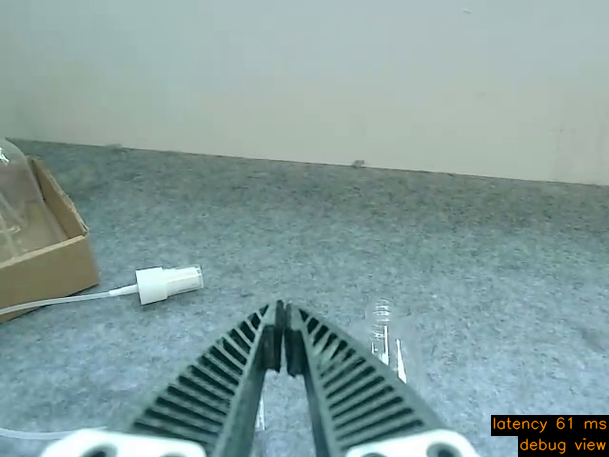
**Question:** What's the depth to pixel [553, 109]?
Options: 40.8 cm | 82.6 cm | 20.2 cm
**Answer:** 40.8 cm

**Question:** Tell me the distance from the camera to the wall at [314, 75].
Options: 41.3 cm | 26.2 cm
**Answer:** 41.3 cm

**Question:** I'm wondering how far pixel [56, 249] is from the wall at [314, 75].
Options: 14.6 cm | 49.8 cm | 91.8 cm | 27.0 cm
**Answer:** 27.0 cm

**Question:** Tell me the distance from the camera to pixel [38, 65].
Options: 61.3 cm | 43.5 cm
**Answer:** 43.5 cm

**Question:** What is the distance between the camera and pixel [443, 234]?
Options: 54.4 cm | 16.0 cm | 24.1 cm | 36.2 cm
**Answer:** 36.2 cm

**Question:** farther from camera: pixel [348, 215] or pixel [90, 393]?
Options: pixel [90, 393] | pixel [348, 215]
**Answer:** pixel [348, 215]

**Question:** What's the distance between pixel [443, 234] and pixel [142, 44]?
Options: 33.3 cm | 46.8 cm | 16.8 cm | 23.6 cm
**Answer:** 33.3 cm

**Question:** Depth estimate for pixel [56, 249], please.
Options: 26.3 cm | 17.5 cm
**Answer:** 26.3 cm

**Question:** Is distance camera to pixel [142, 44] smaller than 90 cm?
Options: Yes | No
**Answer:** Yes

